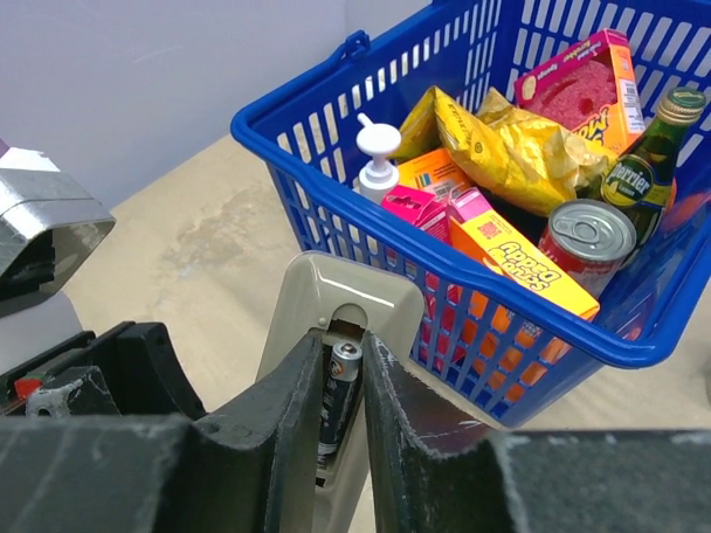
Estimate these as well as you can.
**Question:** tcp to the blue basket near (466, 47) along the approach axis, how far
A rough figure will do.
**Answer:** The blue basket near (466, 47) is 40cm ahead.

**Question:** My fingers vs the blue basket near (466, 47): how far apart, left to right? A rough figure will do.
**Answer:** For the blue basket near (466, 47): 12cm right.

